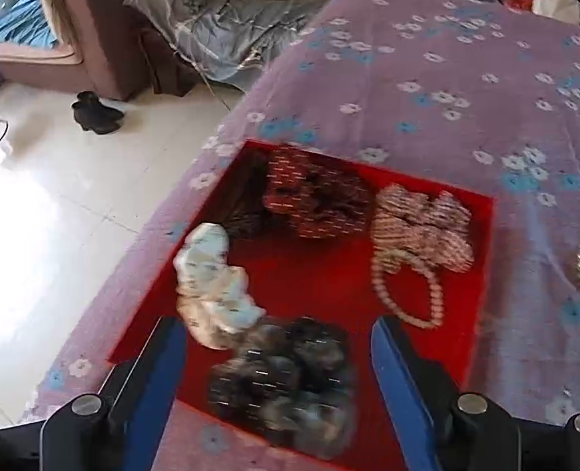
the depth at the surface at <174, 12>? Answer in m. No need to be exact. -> It's about 1.40 meters away.
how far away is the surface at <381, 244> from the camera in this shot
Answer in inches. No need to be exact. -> The surface at <381, 244> sits about 12 inches away.
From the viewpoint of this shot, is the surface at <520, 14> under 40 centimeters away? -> no
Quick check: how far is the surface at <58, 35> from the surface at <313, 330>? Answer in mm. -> Roughly 1909 millimeters.
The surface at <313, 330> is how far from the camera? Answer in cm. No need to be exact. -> The camera is 26 centimeters from the surface at <313, 330>.
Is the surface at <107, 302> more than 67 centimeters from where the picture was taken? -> no
